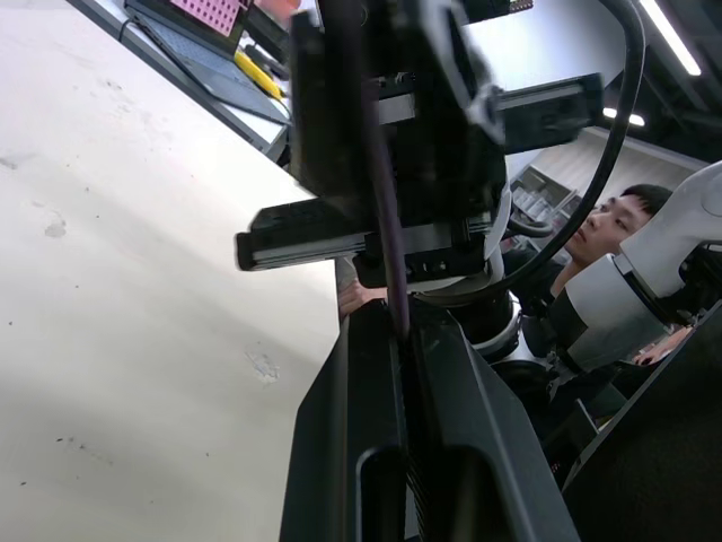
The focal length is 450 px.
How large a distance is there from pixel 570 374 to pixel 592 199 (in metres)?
0.15

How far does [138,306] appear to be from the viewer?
9.59 inches

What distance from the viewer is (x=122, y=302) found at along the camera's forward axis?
0.781 ft

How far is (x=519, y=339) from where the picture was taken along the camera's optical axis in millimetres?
292

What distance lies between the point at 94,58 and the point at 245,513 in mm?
468

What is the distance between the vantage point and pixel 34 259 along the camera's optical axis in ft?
0.71

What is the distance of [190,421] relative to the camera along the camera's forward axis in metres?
0.21

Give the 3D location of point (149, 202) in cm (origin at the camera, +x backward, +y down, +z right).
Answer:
(-32.9, -5.1, -15.7)

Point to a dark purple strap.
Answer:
[382, 215]

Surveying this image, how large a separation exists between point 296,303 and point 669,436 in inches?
10.57

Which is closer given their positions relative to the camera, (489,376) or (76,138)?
(489,376)

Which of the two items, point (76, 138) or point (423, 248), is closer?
point (423, 248)

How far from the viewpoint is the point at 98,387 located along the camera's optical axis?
0.624 ft

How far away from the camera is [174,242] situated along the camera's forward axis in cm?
31.4

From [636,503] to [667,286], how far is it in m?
0.12

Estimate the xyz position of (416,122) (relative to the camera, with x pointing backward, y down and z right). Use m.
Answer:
(-0.095, -0.032, 0.012)

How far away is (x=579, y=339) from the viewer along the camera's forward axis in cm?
27.5

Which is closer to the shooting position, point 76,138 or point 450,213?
point 450,213
